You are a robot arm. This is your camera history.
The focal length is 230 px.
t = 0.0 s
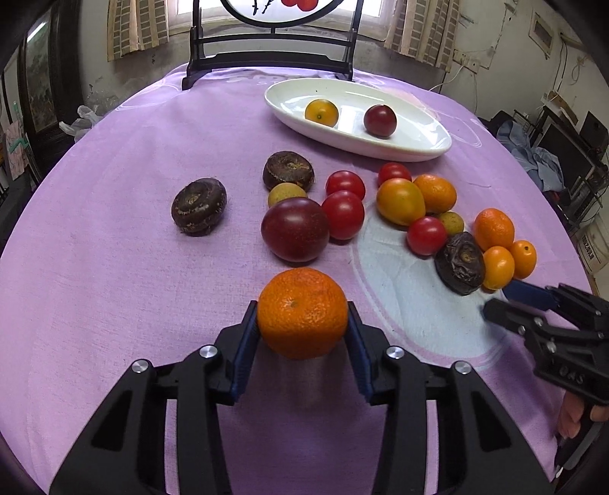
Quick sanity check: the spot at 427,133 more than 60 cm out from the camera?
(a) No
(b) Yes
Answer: a
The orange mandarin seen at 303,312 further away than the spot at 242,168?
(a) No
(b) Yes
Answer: a
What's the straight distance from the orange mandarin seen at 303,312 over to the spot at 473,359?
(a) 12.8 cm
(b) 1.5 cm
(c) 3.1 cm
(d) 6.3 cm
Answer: a
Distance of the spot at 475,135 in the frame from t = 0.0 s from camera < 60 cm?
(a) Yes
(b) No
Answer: a
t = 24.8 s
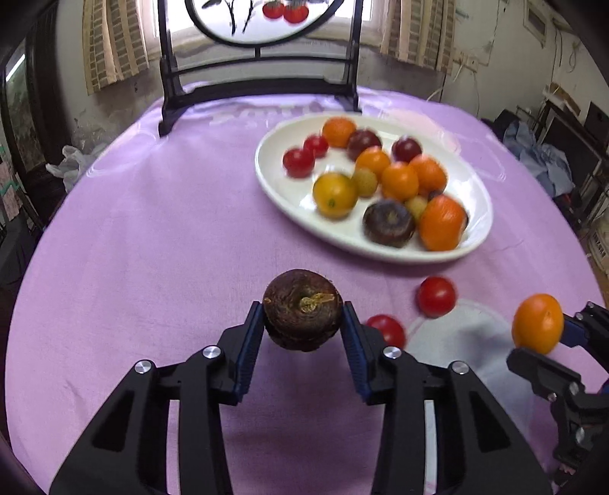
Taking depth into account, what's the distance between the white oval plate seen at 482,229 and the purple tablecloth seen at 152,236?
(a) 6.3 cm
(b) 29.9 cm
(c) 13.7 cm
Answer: b
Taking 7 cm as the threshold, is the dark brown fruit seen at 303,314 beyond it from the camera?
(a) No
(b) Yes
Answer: b
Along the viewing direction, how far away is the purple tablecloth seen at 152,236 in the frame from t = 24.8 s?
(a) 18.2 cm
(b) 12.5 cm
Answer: a
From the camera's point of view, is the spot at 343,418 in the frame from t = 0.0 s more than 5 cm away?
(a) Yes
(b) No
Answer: a
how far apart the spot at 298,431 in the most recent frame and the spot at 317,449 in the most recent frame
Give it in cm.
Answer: 1.7 cm
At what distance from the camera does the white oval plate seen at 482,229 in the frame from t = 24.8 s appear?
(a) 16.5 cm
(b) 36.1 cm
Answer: a
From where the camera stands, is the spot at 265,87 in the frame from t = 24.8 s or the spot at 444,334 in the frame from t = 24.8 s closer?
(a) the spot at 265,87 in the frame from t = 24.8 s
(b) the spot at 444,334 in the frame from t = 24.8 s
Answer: b
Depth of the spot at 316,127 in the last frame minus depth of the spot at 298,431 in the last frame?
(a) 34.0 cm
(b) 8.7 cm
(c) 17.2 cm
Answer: c
